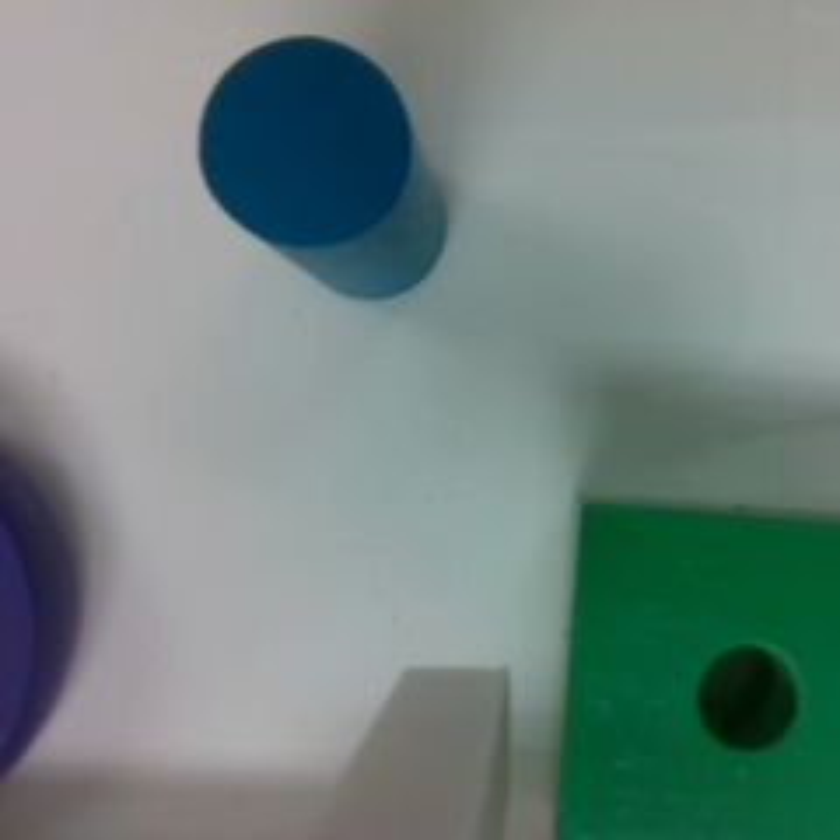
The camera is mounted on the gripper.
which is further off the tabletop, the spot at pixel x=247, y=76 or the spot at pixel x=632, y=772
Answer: The spot at pixel x=247, y=76
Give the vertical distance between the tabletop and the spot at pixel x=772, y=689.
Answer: 1.8 cm
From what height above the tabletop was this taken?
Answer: 20.8 cm
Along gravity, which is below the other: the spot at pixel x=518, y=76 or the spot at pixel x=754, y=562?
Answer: The spot at pixel x=518, y=76
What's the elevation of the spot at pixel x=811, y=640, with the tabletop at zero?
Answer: 3.0 cm
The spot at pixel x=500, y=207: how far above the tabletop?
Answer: 0.0 cm
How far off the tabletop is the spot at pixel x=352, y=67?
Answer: 6.0 cm
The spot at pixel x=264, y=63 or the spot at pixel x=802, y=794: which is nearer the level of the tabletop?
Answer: The spot at pixel x=802, y=794
